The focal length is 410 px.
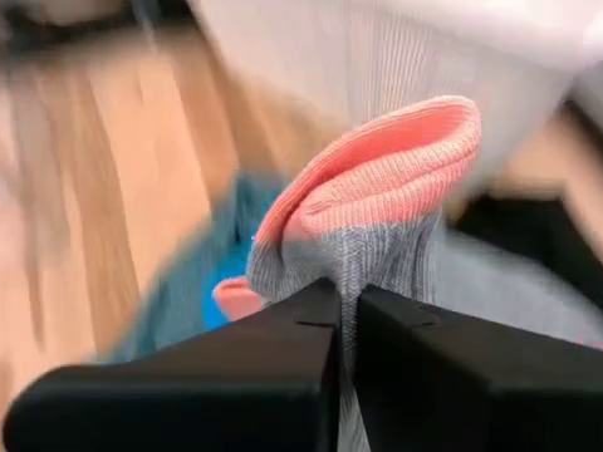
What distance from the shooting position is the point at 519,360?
0.163 feet

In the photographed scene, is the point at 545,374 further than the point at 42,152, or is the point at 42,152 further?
the point at 42,152

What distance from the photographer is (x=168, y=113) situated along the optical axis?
1.627 feet

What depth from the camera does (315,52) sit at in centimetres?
34.3

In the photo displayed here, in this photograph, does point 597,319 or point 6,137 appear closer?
point 597,319

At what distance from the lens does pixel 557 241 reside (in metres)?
0.341

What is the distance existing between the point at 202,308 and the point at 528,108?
0.284m

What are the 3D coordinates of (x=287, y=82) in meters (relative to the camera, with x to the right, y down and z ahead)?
(-0.015, -0.149, 0.423)

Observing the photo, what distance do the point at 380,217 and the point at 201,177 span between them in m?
0.371

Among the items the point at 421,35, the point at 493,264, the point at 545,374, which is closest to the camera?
the point at 545,374

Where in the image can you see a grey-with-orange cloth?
(383, 200)

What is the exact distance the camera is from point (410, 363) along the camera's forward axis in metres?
0.064

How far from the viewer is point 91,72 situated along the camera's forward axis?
1.759ft

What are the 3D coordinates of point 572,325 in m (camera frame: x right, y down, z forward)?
(0.183, 0.068, 0.272)

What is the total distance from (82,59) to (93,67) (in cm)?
2.4

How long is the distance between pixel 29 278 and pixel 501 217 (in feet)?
1.512

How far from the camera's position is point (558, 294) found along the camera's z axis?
0.933 feet

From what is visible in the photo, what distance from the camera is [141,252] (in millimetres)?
409
